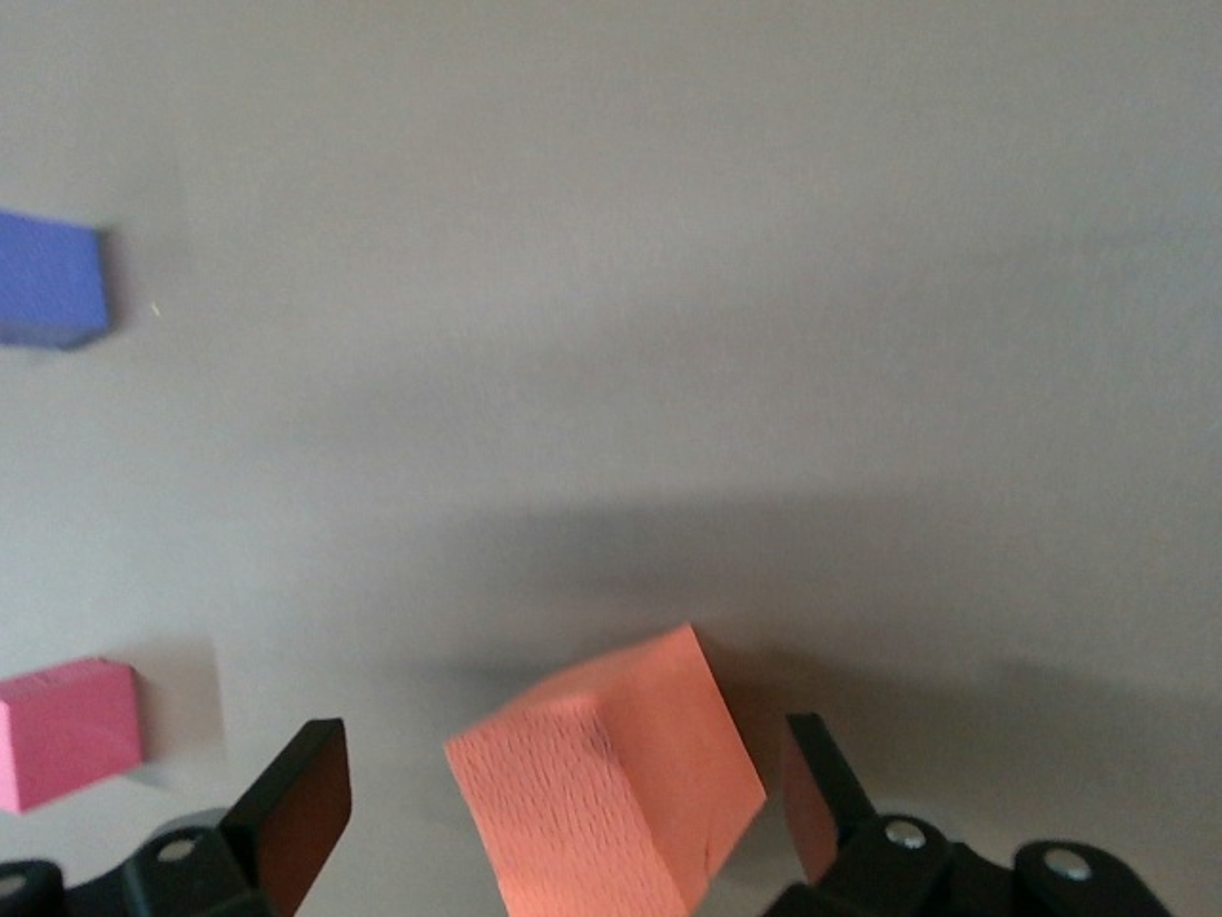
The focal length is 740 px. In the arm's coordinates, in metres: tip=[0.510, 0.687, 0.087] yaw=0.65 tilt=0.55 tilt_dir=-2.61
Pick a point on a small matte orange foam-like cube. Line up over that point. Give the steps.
Small matte orange foam-like cube: pixel (613, 788)
Where the gripper would land: (723, 632)
Offset right in the image ≈ -0.002 m
Offset up in the image ≈ -0.025 m
Image right, in the arm's axes = (cos(yaw), sin(yaw)) = (cos(0.65), sin(0.65)) = (0.796, 0.605)
Image up, in the arm's axes = (-sin(yaw), cos(yaw)) = (-0.605, 0.796)
Move = offset right * image right + offset up * image up = -0.002 * (0.796, 0.605) + (-0.025) * (-0.605, 0.796) = (0.014, -0.021) m
New position = tip + move = (0.510, 0.687) + (0.014, -0.021) = (0.524, 0.666) m
Distance to move = sqrt(0.014^2 + (-0.021)^2) = 0.025 m
Lined up before the move (within 0.02 m)? 0.025 >= 0.02, so no
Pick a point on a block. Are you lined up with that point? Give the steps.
Block: pixel (69, 721)
Where the gripper would land: (723, 632)
Offset right in the image ≈ -0.371 m
Offset up in the image ≈ -0.093 m
Image right, in the arm's axes = (cos(yaw), sin(yaw)) = (cos(0.65), sin(0.65)) = (0.796, 0.605)
Image up, in the arm's axes = (-sin(yaw), cos(yaw)) = (-0.605, 0.796)
Move = offset right * image right + offset up * image up = -0.371 * (0.796, 0.605) + (-0.093) * (-0.605, 0.796) = (-0.239, -0.298) m
New position = tip + move = (0.510, 0.687) + (-0.239, -0.298) = (0.271, 0.389) m
Distance to move = sqrt((-0.239)^2 + (-0.298)^2) = 0.382 m
Lined up (within 0.02 m)? 0.382 >= 0.02, so no
